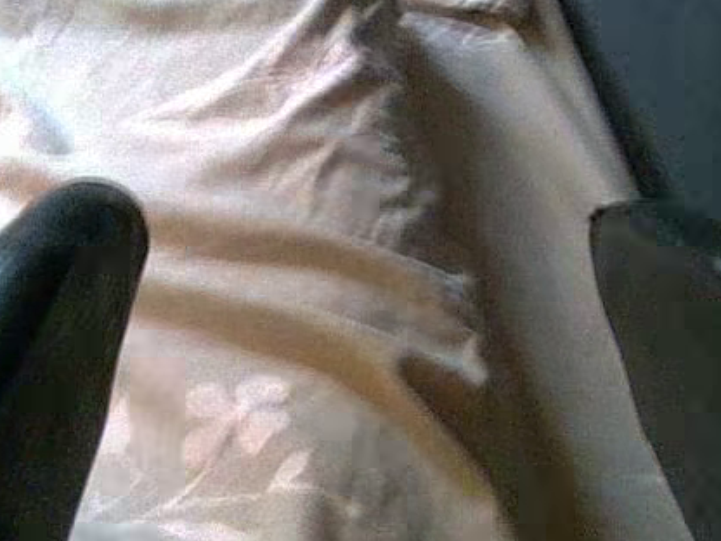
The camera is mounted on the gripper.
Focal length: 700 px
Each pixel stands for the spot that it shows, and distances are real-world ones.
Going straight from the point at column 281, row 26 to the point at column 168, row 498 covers 290mm.
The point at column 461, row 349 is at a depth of 289mm.
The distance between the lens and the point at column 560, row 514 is 355mm.
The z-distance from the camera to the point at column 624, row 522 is 357mm.
